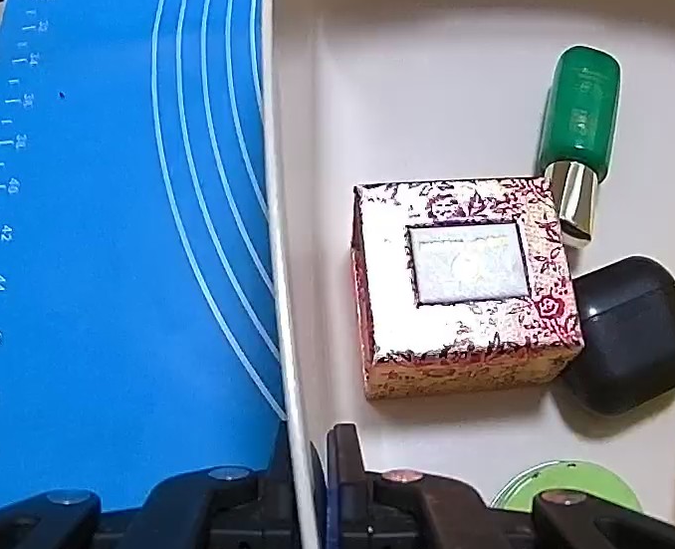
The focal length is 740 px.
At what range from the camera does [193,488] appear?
0.099m

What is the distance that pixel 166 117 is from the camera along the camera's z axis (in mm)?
269

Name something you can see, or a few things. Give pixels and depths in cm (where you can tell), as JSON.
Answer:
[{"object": "green bottle", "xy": [577, 114], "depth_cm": 24.4}, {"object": "green lid", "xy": [564, 477]}, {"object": "patterned red box", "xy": [460, 283], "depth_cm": 20.1}, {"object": "black earbud case", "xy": [629, 336], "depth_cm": 20.8}]

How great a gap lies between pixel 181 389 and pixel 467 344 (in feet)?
0.300

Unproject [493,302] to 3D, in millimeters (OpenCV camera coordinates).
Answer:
(42, 8, 199)

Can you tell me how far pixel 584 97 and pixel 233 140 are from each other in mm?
127

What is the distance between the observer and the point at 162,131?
26.6 cm

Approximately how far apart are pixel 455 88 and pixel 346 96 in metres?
0.042

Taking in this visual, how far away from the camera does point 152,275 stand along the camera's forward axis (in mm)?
243

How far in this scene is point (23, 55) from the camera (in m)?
0.281

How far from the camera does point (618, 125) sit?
0.270 m

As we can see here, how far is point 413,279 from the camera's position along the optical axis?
0.201 meters

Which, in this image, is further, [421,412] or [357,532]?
[421,412]

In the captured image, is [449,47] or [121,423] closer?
[121,423]

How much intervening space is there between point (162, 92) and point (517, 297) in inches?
6.17

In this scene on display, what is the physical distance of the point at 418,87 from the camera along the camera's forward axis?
0.904ft

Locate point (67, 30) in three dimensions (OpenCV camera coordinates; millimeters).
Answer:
(-113, -102, 286)

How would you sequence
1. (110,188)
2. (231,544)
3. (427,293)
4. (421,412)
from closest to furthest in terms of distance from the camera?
(231,544)
(427,293)
(421,412)
(110,188)
